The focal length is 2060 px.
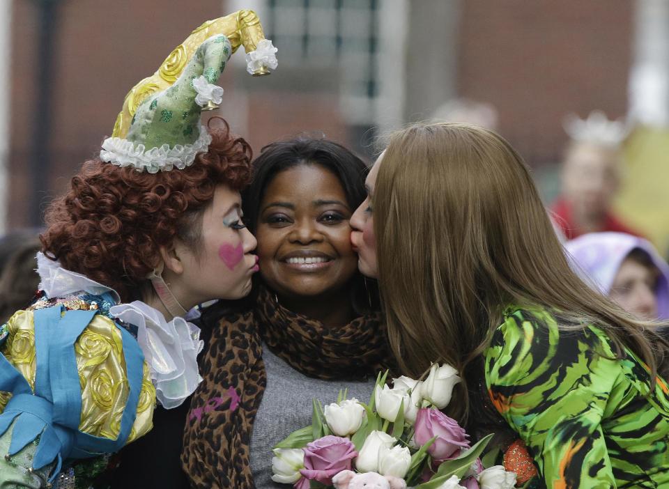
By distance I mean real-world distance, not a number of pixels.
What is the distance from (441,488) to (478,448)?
0.25 meters

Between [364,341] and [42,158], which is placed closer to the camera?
[364,341]

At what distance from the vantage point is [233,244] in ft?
23.2

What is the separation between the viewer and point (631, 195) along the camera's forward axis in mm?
21547

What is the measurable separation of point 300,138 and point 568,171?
691cm

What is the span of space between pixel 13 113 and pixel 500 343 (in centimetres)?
1831

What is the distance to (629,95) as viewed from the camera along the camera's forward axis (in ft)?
82.4

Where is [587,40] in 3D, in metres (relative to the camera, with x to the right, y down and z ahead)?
(3.06, -2.47, 24.95)

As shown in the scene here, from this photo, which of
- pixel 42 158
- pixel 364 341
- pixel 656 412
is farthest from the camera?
pixel 42 158

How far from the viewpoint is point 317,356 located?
281 inches

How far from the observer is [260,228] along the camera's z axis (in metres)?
7.45

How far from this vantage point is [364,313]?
24.7ft

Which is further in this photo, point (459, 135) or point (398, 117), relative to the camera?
point (398, 117)

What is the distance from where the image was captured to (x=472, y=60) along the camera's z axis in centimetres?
2486

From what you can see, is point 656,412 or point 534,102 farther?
point 534,102

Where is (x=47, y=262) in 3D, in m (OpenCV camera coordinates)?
(-0.95, 0.06, 6.87)

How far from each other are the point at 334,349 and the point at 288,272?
358mm

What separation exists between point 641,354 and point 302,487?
1122 mm

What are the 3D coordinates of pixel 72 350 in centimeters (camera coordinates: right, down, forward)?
(-76, 30, 595)

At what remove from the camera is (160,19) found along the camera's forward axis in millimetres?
24359

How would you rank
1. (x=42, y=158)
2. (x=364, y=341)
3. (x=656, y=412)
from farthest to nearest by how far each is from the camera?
(x=42, y=158) > (x=364, y=341) > (x=656, y=412)

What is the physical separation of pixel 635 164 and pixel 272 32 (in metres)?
5.32

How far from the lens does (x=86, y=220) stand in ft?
22.2
